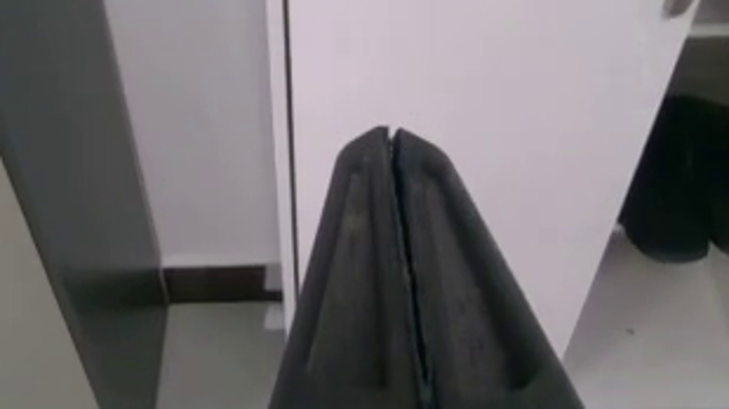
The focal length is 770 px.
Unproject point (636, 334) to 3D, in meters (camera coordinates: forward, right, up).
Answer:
(0.782, 0.270, -0.130)

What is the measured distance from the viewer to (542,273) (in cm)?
57.5

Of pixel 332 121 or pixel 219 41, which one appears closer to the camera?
pixel 332 121

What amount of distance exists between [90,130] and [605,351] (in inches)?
20.64

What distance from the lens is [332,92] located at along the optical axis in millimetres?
441

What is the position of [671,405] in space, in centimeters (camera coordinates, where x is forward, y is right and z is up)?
(73.8, 28.7, -18.8)

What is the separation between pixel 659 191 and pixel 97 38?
1.584ft

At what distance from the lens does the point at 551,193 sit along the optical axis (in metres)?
0.52

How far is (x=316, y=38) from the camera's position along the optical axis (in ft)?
1.36

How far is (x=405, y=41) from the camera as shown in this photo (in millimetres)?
422

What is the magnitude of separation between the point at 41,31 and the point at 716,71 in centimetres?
59.9

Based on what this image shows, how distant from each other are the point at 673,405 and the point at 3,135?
62.5 centimetres

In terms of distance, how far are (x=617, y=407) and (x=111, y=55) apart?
0.57 meters

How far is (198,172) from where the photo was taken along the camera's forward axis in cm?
80.5

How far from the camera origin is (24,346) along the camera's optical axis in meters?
0.59

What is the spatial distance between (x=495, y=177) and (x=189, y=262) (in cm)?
50.1

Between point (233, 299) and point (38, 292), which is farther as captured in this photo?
point (233, 299)

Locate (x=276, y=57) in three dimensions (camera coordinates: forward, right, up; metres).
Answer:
(0.421, -0.049, 0.081)

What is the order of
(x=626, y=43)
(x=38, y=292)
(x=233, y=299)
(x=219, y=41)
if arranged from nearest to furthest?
(x=626, y=43) < (x=38, y=292) < (x=219, y=41) < (x=233, y=299)

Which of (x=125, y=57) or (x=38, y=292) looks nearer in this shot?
(x=38, y=292)

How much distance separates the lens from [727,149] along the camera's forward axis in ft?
2.18

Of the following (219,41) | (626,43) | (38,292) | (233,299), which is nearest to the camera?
(626,43)

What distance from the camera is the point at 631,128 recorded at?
48.3 centimetres
